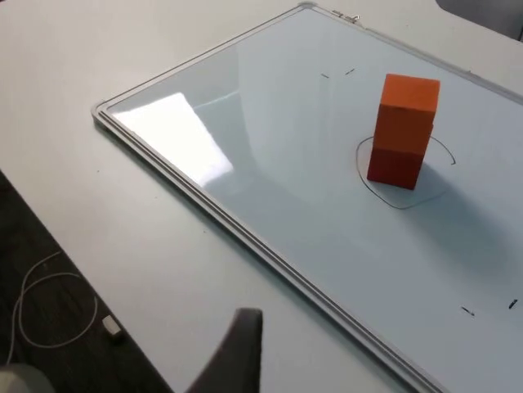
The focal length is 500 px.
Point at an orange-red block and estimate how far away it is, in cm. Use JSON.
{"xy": [409, 97], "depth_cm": 44.9}
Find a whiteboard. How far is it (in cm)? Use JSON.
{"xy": [260, 126], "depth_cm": 59.2}
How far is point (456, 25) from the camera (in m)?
0.752
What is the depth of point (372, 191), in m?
0.516
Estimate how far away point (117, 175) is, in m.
0.547
